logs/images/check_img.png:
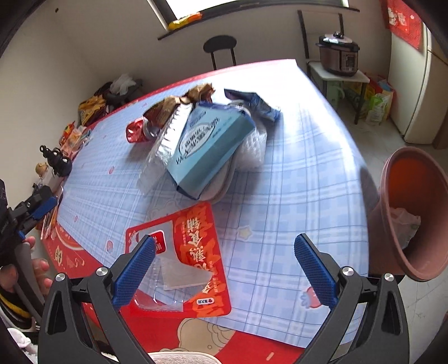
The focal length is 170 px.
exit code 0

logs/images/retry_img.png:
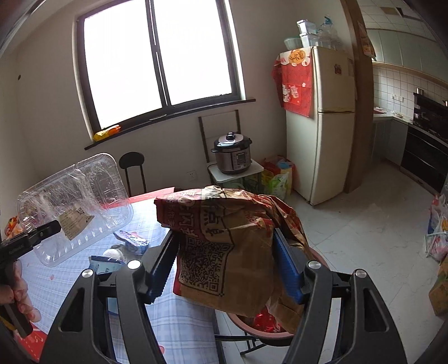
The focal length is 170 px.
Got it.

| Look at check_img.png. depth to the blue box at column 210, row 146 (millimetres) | 194 |
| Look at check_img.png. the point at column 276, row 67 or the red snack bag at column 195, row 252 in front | red snack bag at column 195, row 252 |
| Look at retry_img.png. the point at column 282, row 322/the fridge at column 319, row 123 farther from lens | fridge at column 319, row 123 |
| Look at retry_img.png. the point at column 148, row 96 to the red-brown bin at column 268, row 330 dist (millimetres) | 1703 |
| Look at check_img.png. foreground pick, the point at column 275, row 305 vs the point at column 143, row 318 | point at column 275, row 305 |
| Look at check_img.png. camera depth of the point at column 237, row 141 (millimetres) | 193 |
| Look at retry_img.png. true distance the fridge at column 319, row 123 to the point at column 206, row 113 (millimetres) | 927 |
